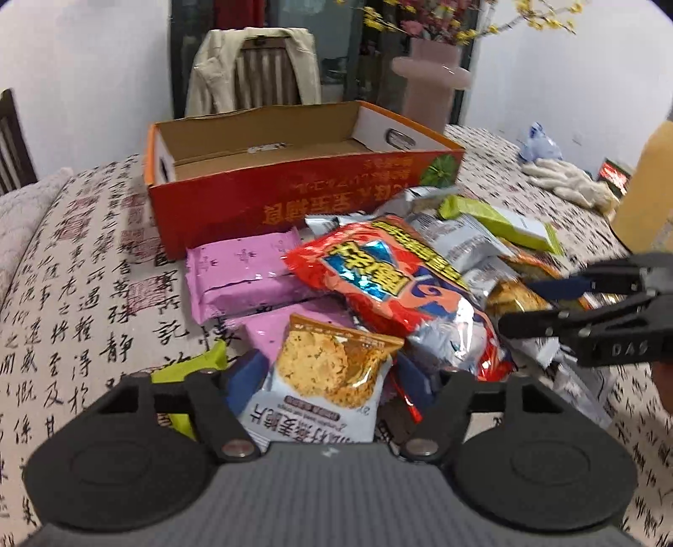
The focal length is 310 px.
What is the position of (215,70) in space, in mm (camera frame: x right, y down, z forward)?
(-386, -702, 834)

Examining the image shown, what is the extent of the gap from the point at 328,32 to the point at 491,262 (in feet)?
7.440

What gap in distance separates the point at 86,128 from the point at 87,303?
5.220ft

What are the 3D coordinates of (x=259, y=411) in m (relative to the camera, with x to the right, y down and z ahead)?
(-0.030, 0.056, 0.122)

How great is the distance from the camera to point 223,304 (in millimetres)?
190

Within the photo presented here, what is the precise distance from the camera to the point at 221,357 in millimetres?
161

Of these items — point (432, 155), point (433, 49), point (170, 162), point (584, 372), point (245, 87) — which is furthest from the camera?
point (245, 87)

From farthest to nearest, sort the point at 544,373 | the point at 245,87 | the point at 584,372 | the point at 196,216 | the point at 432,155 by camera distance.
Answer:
the point at 245,87
the point at 432,155
the point at 196,216
the point at 544,373
the point at 584,372

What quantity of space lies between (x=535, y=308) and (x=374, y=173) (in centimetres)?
17.8

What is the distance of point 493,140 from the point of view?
0.657m

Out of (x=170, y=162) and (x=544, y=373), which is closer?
(x=544, y=373)

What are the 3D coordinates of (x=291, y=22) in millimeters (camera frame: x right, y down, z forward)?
(-279, -1797, 1651)

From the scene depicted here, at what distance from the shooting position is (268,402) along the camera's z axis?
0.125m

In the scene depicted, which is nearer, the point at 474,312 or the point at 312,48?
the point at 474,312

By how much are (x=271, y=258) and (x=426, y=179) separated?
0.193m

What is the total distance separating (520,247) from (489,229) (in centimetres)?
4.6

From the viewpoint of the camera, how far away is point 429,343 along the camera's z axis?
155mm

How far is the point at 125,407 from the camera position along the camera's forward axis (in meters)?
0.072

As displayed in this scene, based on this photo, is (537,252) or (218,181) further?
(537,252)

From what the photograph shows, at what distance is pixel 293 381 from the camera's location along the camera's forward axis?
133 mm

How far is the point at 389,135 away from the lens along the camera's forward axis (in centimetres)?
41.1

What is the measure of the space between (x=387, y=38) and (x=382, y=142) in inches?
140.35

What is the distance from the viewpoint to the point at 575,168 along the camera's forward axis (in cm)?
43.8
